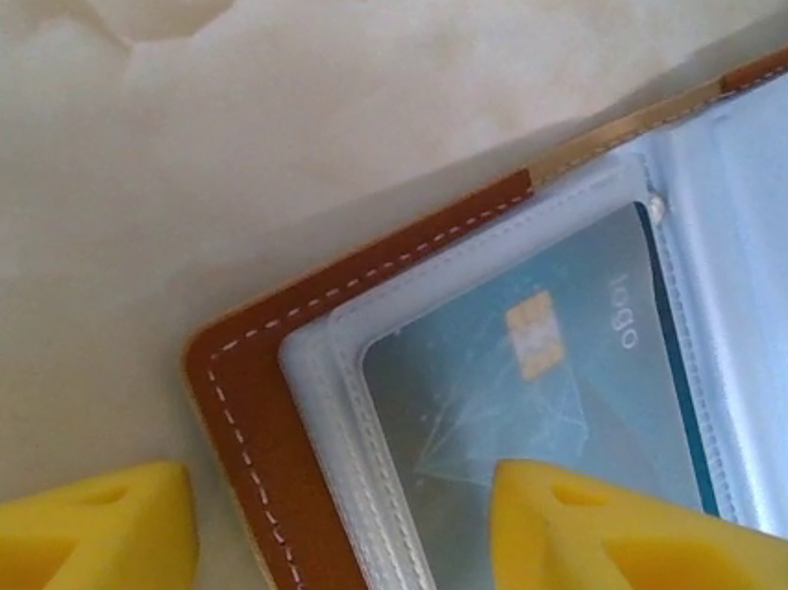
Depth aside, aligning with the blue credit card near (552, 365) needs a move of 0.031 meters to the right and 0.009 meters up.
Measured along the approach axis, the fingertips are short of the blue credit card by 0.016 meters.
